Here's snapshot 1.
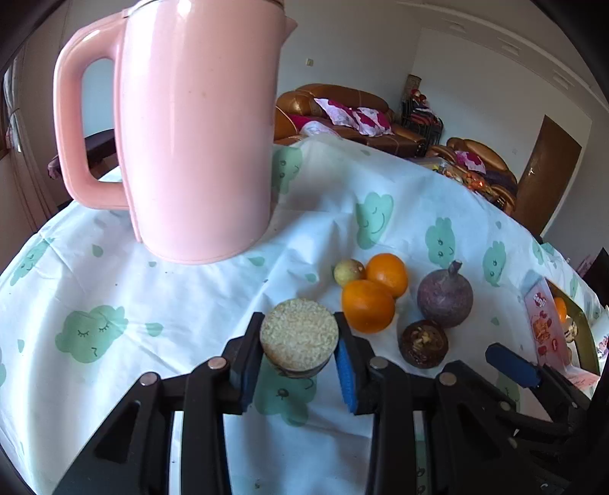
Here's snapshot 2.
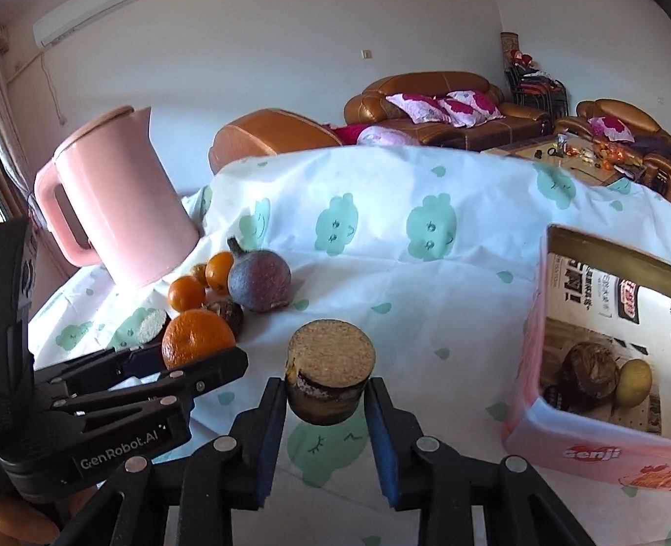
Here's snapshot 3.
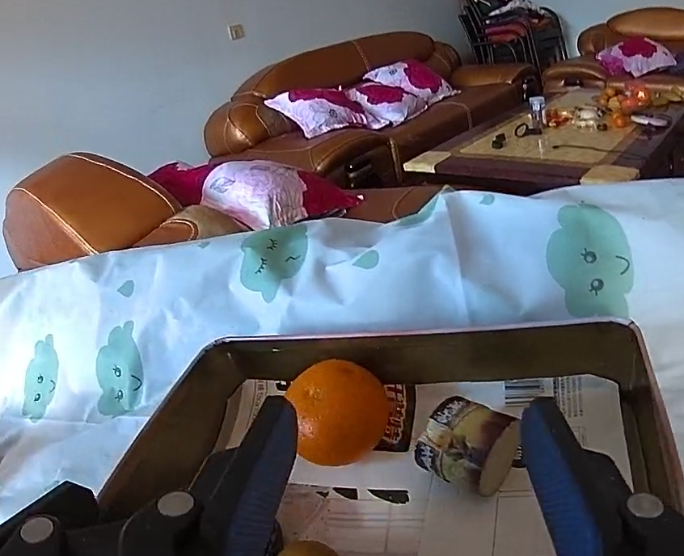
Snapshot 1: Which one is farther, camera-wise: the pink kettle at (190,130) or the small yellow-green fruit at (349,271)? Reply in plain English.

Between the pink kettle at (190,130) and the small yellow-green fruit at (349,271), the one lying at greater depth is the small yellow-green fruit.

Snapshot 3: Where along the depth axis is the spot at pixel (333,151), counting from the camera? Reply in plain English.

In camera coordinates, the spot at pixel (333,151) has a depth of 207.9 centimetres.

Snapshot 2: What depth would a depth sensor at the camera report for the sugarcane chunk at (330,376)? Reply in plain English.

The sugarcane chunk at (330,376) lies at roughly 10.4 centimetres from the camera.

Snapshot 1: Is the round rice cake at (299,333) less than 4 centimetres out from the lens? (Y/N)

N

